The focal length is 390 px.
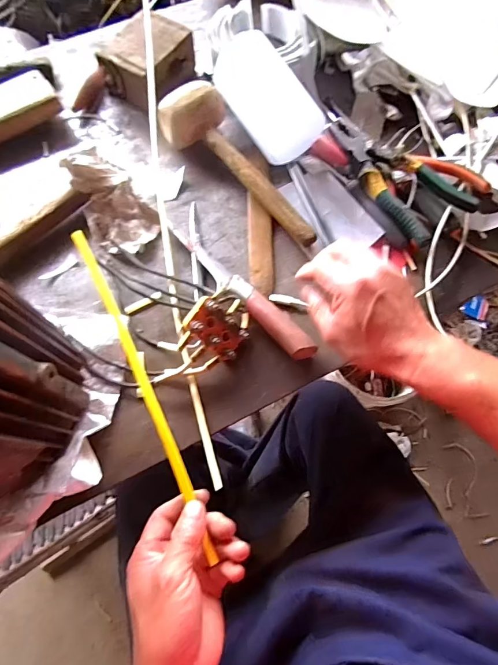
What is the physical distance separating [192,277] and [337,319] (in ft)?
0.634

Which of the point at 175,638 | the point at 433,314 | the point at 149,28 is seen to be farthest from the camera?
the point at 149,28

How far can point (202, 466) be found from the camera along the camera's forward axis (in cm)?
73.6

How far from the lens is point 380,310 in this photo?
324 millimetres

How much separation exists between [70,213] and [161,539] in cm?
36.5

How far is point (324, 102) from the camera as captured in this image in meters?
0.548

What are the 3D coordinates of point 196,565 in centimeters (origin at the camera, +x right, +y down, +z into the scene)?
(-4.5, 20.0, 33.9)

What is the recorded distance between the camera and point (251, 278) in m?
0.452

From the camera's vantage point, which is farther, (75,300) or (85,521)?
(85,521)

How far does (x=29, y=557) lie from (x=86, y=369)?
483 millimetres

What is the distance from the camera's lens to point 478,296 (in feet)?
3.723

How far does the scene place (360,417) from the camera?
56.6cm

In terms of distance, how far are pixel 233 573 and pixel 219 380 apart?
0.587 feet

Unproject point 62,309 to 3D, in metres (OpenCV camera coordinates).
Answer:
(-0.203, -0.025, 0.430)

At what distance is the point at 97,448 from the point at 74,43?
59.5 cm

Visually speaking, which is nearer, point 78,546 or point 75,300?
point 75,300

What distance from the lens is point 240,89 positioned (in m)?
0.488

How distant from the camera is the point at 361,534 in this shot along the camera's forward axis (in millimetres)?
475

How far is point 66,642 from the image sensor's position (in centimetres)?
87.4

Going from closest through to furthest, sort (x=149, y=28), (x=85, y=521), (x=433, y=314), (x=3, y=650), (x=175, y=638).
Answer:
(x=175, y=638), (x=433, y=314), (x=149, y=28), (x=85, y=521), (x=3, y=650)

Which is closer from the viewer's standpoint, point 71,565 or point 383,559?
point 383,559

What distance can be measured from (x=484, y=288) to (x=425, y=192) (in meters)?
0.812

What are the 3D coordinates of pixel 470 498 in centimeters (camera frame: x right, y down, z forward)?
(55.3, 41.5, 98.6)
